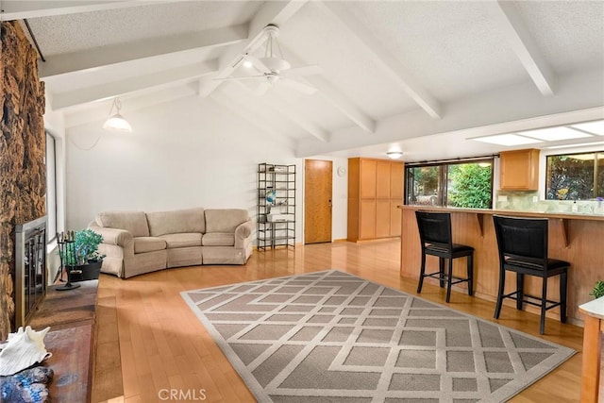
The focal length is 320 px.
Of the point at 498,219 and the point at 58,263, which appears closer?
the point at 498,219

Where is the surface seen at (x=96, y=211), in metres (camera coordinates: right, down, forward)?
(-3.43, 0.17, 5.41)

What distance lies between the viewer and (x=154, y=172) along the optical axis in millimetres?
5883

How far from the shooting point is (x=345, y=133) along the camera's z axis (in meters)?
5.93

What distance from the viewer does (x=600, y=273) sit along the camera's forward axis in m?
2.96

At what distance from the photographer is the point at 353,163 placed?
8.11 m

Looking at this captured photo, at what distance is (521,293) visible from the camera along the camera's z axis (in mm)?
3273

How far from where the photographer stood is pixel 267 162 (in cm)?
711

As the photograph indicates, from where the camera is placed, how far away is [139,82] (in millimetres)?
4316

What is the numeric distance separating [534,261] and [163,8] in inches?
157

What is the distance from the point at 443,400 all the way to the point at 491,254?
7.83 ft

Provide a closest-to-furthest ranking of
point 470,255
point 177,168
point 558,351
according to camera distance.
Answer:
point 558,351, point 470,255, point 177,168

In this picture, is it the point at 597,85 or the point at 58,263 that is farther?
the point at 58,263

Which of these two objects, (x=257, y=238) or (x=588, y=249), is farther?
(x=257, y=238)

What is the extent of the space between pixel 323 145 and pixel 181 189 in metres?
2.90

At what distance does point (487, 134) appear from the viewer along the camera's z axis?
4.50 meters

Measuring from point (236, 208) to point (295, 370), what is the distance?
4.82 metres

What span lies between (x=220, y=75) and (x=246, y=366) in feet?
13.4

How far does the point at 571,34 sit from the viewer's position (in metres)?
2.72

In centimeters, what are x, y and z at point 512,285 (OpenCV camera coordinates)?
(237, 94, 364)

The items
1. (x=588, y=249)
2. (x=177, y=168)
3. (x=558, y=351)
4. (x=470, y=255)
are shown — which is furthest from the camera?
(x=177, y=168)

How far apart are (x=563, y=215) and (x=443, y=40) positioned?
2066mm

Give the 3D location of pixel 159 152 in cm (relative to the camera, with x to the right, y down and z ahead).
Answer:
(-262, -90, 593)
